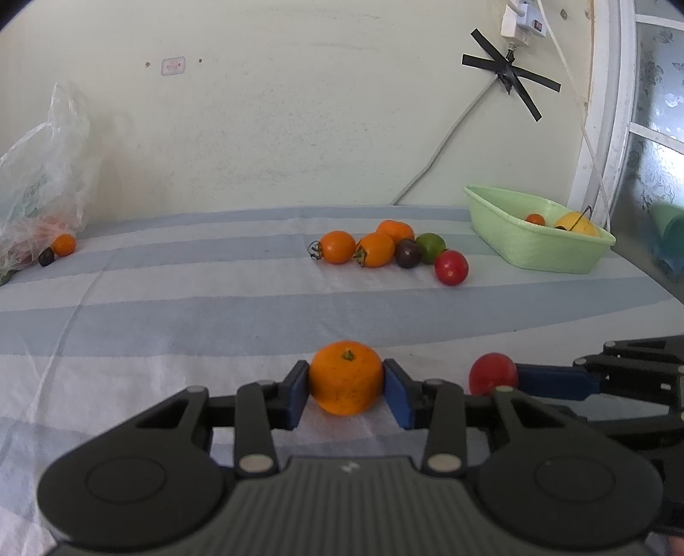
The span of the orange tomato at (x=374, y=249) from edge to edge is 3 centimetres.
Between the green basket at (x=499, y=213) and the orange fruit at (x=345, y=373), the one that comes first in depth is the orange fruit.
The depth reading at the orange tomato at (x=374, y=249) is 27 centimetres.
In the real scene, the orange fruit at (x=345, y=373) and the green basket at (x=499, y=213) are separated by 25 centimetres, point to point.
